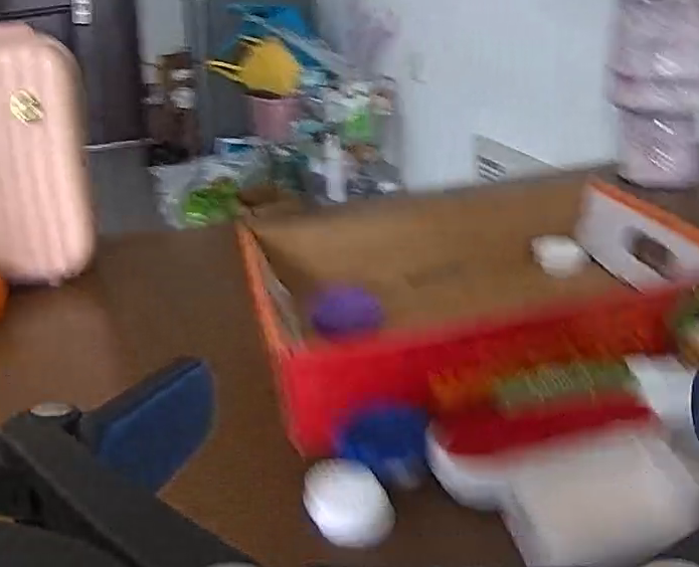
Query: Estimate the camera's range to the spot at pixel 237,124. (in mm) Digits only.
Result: 3285
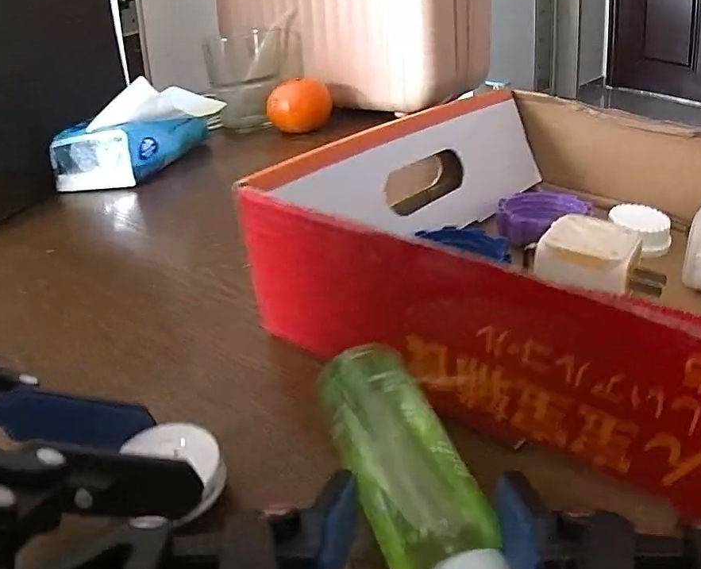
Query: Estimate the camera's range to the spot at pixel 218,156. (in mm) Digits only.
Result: 545
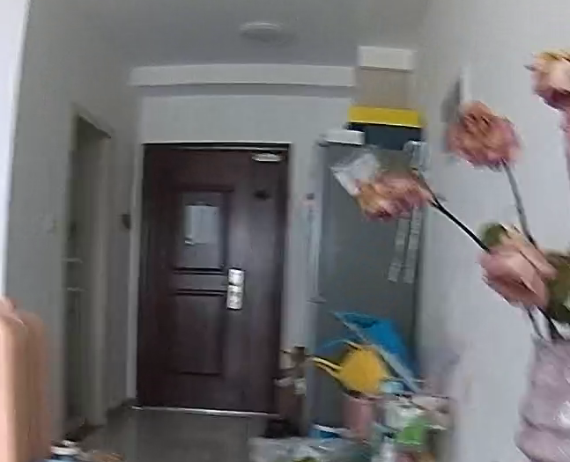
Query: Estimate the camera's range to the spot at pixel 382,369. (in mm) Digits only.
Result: 2798
